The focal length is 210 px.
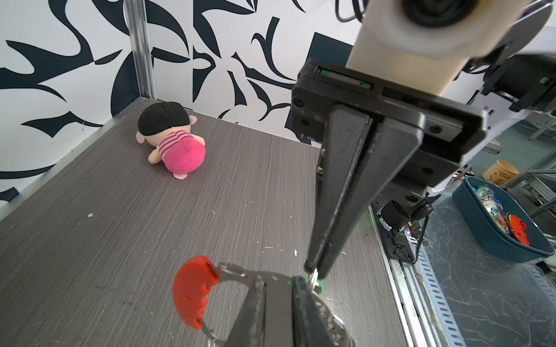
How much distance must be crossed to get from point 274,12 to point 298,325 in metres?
0.653

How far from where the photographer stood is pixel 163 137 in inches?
18.98

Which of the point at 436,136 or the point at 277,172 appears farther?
the point at 277,172

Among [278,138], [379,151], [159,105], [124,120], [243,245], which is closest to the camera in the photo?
[379,151]

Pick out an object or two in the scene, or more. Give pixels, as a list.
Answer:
- small bright-green plastic-headed key (317, 284)

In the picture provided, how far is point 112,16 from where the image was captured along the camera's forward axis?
0.511 metres

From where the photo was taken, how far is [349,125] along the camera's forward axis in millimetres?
104

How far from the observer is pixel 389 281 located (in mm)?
458

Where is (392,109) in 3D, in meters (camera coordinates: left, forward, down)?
(-0.057, 0.104, -0.030)

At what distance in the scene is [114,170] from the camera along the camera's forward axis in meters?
0.457

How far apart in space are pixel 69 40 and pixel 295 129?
55.7 centimetres

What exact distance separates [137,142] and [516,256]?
104.2cm

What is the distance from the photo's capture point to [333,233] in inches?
3.91

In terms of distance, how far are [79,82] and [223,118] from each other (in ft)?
1.253

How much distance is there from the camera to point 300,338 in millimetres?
61

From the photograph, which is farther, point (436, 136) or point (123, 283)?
point (123, 283)

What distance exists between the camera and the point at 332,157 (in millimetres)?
104

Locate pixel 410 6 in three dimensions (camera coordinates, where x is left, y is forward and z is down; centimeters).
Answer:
(-4.0, 6.3, -4.7)
